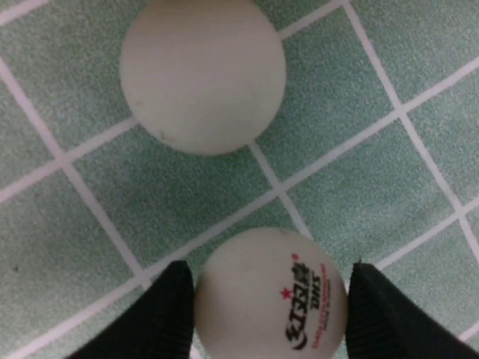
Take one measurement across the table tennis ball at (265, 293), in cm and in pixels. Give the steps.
Real size ~ 3.8 cm
Opposite edges: (195, 293), (346, 293)
Size in pixels = 346 - 195 = 151 px
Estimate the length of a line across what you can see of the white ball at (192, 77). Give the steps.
Real size ~ 3.9 cm
Opposite edges: (120, 77), (285, 77)
Size in pixels = 285 - 120 = 165 px
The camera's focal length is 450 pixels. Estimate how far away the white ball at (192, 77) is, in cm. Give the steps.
Depth = focal length * real size / size in pixels = 450 * 3.9 / 165 = 10.6 cm
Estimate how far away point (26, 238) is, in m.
0.122
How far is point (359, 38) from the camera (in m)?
0.142
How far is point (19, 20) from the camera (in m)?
0.121
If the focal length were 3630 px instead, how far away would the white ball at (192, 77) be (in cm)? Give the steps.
Depth = focal length * real size / size in pixels = 3630 * 3.9 / 165 = 85.8 cm
